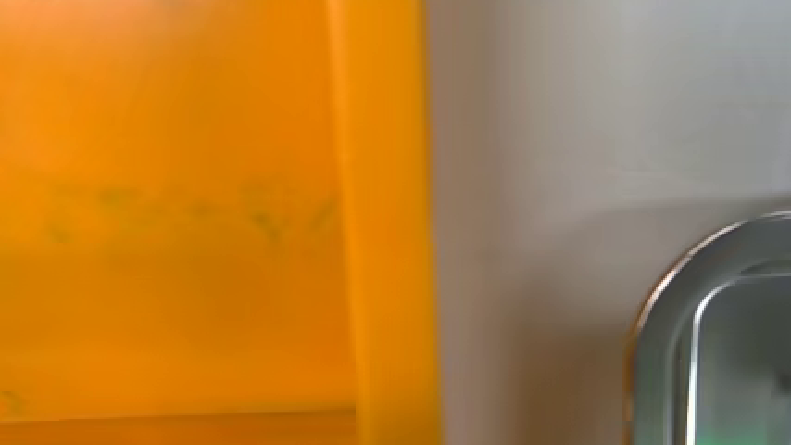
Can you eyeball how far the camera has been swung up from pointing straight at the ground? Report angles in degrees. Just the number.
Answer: 16
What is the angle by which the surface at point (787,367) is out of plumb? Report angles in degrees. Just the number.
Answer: 89
